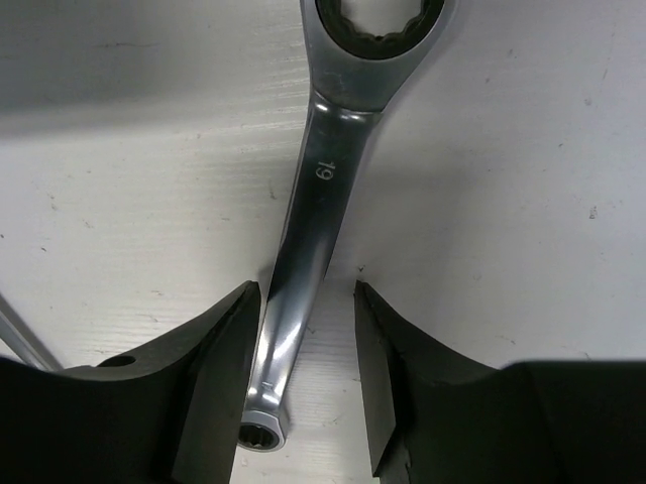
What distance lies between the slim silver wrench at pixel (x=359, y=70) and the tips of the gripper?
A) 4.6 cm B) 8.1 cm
B
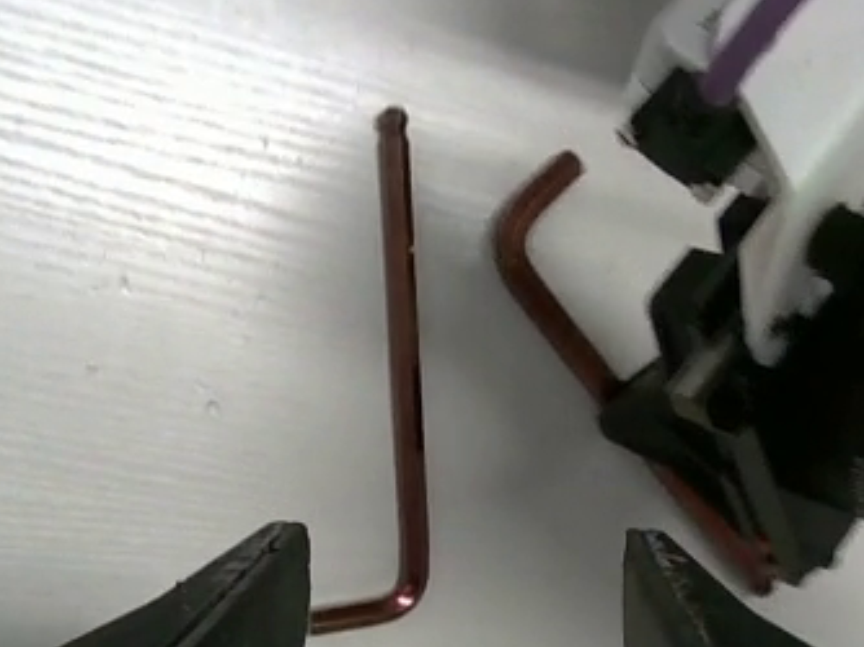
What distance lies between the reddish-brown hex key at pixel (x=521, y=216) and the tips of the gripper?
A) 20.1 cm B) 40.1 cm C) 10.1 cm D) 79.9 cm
A
